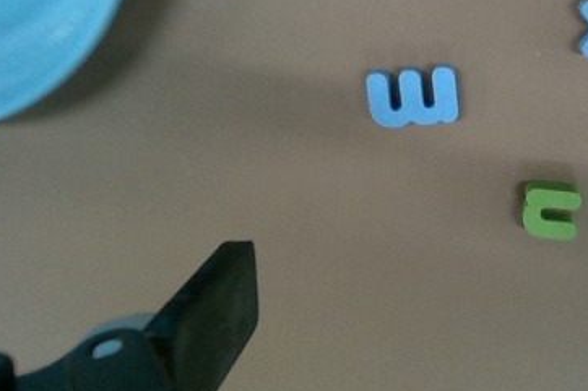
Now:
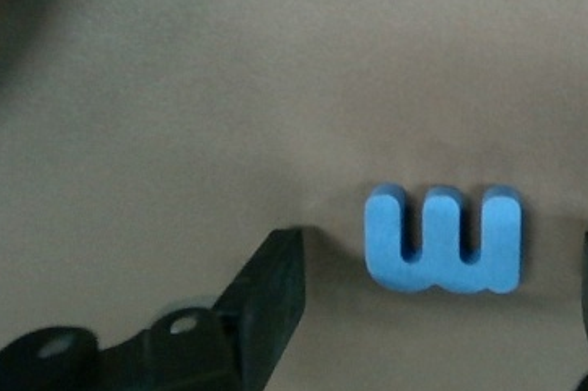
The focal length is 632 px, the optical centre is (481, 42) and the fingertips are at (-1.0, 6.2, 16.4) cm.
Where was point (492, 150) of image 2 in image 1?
[436, 43]
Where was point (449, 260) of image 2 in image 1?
[417, 107]
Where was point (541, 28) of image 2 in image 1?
out of view
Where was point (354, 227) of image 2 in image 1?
[362, 95]
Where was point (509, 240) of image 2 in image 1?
[449, 92]
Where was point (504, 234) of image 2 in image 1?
[446, 89]
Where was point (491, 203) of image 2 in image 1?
[437, 73]
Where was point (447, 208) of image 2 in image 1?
[413, 78]
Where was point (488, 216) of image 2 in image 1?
[436, 80]
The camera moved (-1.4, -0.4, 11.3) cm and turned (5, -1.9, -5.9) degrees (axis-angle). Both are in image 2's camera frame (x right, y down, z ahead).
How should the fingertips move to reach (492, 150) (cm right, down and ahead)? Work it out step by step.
Match in image 1: (436, 43)
Lens distortion: small
Without the rotation = (436, 43) rotated by (-5, 1.9, 5.9) degrees = (454, 95)
Parallax in y = 95 - 150 = -55 px
Pixels from centre = 95 - 42 = 53 px
Depth = (focal length * move down - pixels from centre * move ahead) / parallax = (632 * (-0.4) - 53 * 11.3) / (-55) = (-252.8 - 598.9) / (-55) = -851.7 / (-55) = 15.5 cm
Right of the camera = (x - centre x) * depth / focal length = (492 - 481) * 15.5 / 632 = 0.3 cm
Down from the camera = (y - centre y) * depth / focal length = (150 - 42) * 15.5 / 632 = 2.6 cm
From the fingertips = (right, down, depth) - fingertips = (0.3, 2.6, 15.5) - (-1.0, 6.2, 16.4) = (1.3, -3.6, -0.9) cm
Between the fingers? no
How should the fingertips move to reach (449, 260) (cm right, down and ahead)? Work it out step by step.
Match in image 1: (417, 107)
Lens distortion: small
Without the rotation = (417, 107) rotated by (-5, 1.9, 5.9) degrees = (428, 157)
Parallax in y = 157 - 260 = -103 px
Pixels from centre = 157 - 42 = 115 px
Depth = (focal length * move down - pixels from centre * move ahead) / parallax = (632 * (-0.4) - 115 * 11.3) / (-103) = (-252.8 - 1299.5) / (-103) = -1552.3 / (-103) = 15.1 cm
Right of the camera = (x - centre x) * depth / focal length = (449 - 481) * 15.1 / 632 = -0.8 cm
Down from the camera = (y - centre y) * depth / focal length = (260 - 42) * 15.1 / 632 = 5.2 cm
From the fingertips = (right, down, depth) - fingertips = (-0.8, 5.2, 15.1) - (-1.0, 6.2, 16.4) = (0.2, -1.0, -1.3) cm
Between the fingers? maybe
